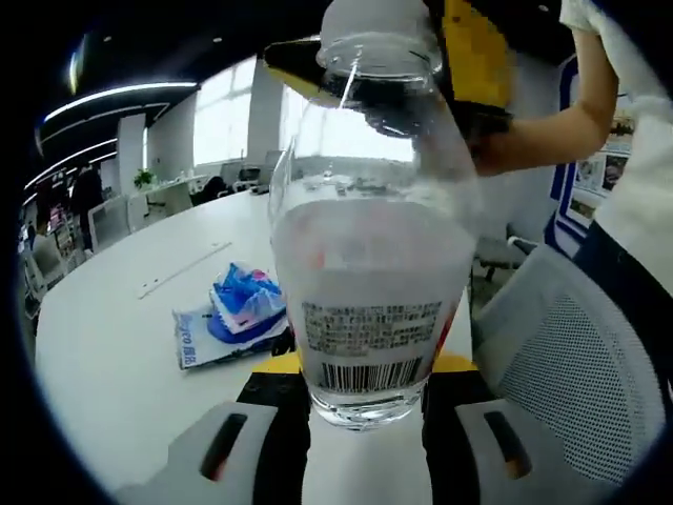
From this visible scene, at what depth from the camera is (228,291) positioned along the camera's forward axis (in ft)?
1.02

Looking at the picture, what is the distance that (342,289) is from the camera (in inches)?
2.00

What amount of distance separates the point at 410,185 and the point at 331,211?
1.8cm

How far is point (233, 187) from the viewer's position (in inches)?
85.28

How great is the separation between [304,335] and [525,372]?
26.6 cm

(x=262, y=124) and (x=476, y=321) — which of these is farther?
(x=262, y=124)

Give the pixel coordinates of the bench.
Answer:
(95,346)

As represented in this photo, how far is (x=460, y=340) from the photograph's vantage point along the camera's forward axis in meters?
0.28

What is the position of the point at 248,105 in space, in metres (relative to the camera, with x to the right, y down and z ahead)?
(-1.655, -2.321, 2.471)

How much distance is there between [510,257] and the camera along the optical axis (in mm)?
1288

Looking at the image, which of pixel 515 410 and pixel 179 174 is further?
pixel 179 174

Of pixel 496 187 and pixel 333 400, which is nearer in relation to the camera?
pixel 333 400

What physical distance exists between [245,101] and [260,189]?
2.69 m

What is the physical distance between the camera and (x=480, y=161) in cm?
17.3

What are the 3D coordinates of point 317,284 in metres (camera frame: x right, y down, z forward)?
(-0.010, 0.006, 0.051)

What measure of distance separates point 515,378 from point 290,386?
0.26 m

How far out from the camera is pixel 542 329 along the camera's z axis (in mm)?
190

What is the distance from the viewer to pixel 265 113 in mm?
2424
